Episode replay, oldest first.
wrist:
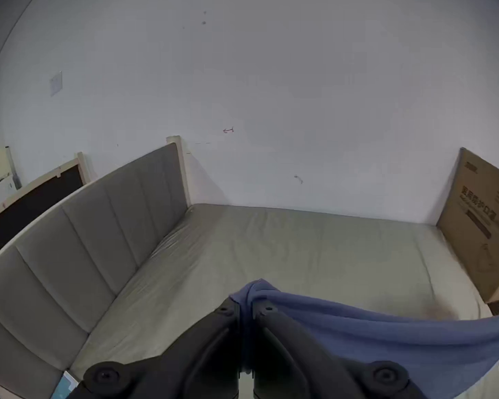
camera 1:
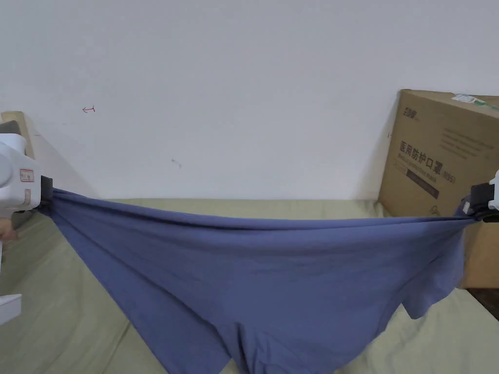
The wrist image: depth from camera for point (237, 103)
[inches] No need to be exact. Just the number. 32
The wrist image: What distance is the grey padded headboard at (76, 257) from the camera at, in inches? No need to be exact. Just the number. 14
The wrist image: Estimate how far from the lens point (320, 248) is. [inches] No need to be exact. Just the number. 28
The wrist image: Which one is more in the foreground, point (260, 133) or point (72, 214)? point (72, 214)
